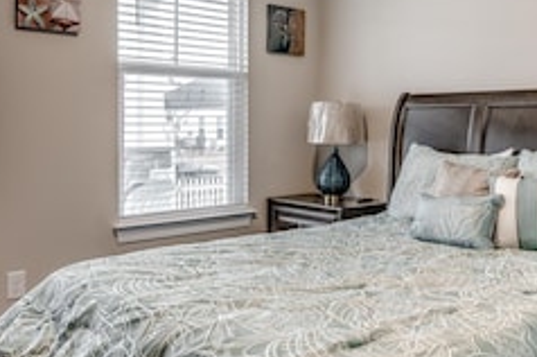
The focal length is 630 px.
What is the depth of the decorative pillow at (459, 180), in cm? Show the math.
Edge pixels: (432, 177), (490, 183)
Actual size ~ 26.5 cm
Apparent size = sqrt((490 - 432)**2 + (183 - 177)**2) = 58 px
Distance = focal length * actual size / apparent size = 630 * 26.5 / 58 = 287.8 cm
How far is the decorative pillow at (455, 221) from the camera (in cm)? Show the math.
Edge pixels: (413, 213), (495, 227)
Actual size ~ 35.1 cm
Apparent size = sqrt((495 - 413)**2 + (227 - 213)**2) = 83 px
Distance = focal length * actual size / apparent size = 630 * 35.1 / 83 = 266.4 cm
